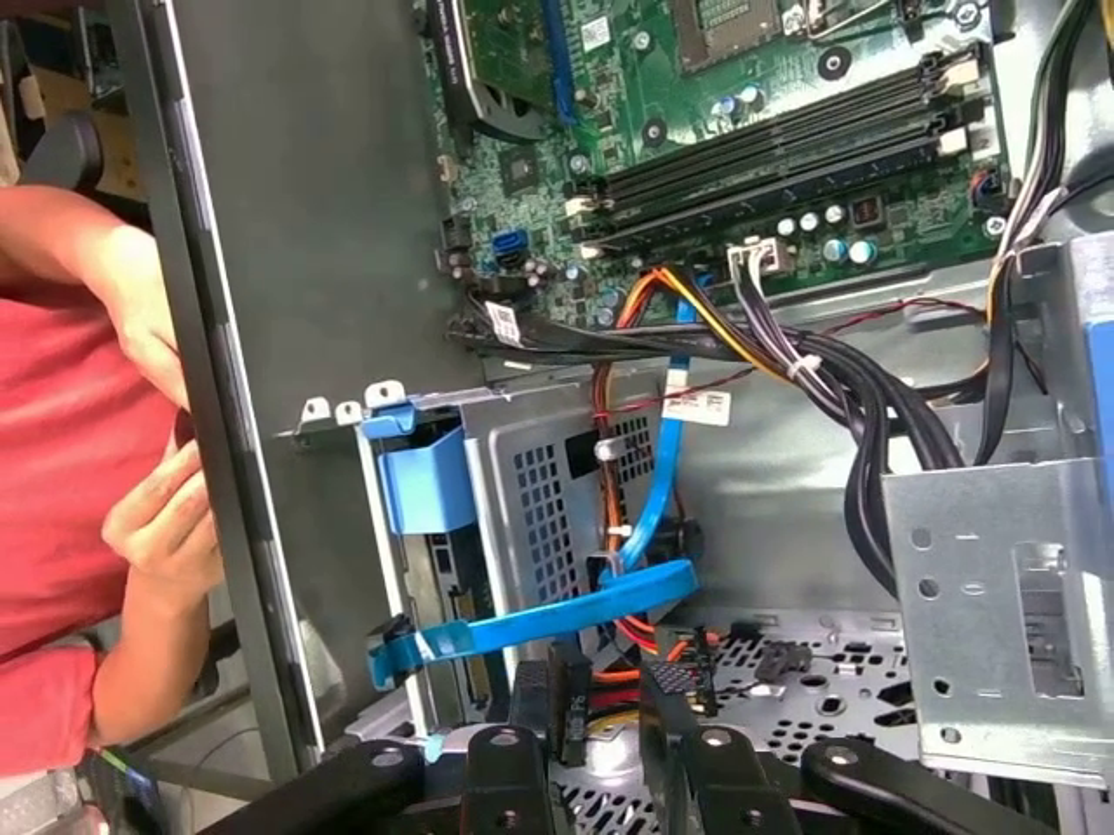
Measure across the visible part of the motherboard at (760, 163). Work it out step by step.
Real size ~ 25.4 cm
Opposite edges: (437, 163), (1006, 163)
Size in pixels = 1006 - 437 = 569 px
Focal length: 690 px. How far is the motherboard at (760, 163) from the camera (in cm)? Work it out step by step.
Depth = focal length * real size / size in pixels = 690 * 25.4 / 569 = 30.8 cm
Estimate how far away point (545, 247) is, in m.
0.338
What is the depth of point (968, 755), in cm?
13.4
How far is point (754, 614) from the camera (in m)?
0.325
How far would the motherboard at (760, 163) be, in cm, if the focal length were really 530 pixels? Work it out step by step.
Depth = focal length * real size / size in pixels = 530 * 25.4 / 569 = 23.7 cm
